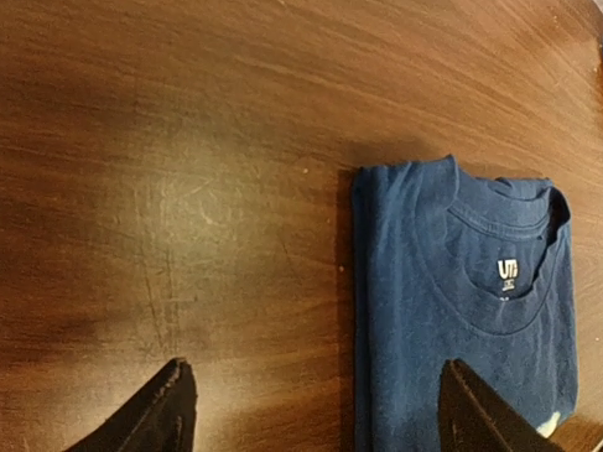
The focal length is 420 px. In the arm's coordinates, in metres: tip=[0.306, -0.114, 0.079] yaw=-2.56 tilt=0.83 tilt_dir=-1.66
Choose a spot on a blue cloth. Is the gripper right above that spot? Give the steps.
Blue cloth: at (463, 256)
Going straight down, the gripper lands at: (210, 329)
Error right in the picture: about 0.137 m
Error up in the picture: about 0.028 m
Picture right, in the arm's axes = (cos(yaw), sin(yaw)) = (cos(-2.56), sin(-2.56)) = (-0.836, -0.549)
Picture up, in the arm's axes = (-sin(yaw), cos(yaw)) = (0.549, -0.836)
Move = error right * picture right + error up * picture up = 0.137 * (-0.836, -0.549) + 0.028 * (0.549, -0.836) = (-0.099, -0.099) m
New position = tip + move = (0.306, -0.114) + (-0.099, -0.099) = (0.207, -0.213) m
Distance to move = sqrt((-0.099)^2 + (-0.099)^2) = 0.140 m
Lined up (within 0.02 m)? 0.140 >= 0.02, so no
